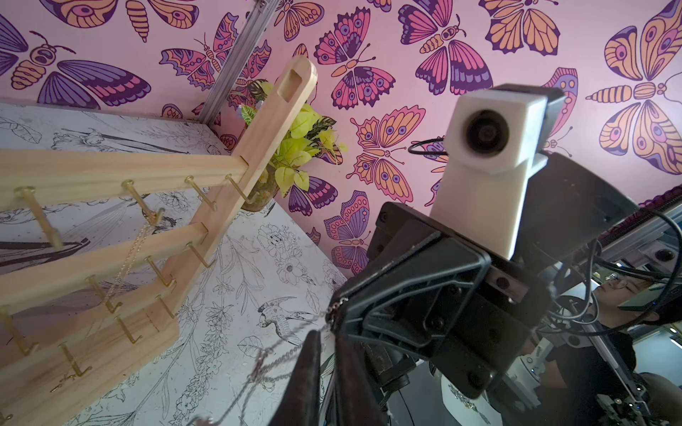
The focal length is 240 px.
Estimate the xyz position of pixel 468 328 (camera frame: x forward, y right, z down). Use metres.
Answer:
(0.142, 0.083, 0.067)

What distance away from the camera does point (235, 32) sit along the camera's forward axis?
2.214ft

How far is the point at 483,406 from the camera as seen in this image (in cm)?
73.8

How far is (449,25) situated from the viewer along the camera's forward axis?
0.555 metres

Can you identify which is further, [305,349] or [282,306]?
[282,306]

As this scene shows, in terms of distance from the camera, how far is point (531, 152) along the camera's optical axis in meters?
0.117

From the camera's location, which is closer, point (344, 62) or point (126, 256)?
point (126, 256)

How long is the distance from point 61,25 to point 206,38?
28.3 centimetres

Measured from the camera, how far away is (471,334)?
14.1cm

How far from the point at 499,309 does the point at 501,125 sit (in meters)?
0.093

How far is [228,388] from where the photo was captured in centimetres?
34.0

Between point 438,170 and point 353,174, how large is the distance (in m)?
0.228

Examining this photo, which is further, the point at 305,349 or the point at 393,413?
the point at 393,413

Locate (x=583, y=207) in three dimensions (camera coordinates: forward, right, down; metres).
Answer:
(0.153, 0.163, -0.001)

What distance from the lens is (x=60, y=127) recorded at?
0.429 meters

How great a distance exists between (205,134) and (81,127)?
295 millimetres

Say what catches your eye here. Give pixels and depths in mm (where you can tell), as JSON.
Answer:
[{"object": "jewelry display stand", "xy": [111, 169], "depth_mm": 133}, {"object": "necklace", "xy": [259, 366]}, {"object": "person", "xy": [624, 291]}]

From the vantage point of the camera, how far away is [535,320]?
4.85 inches
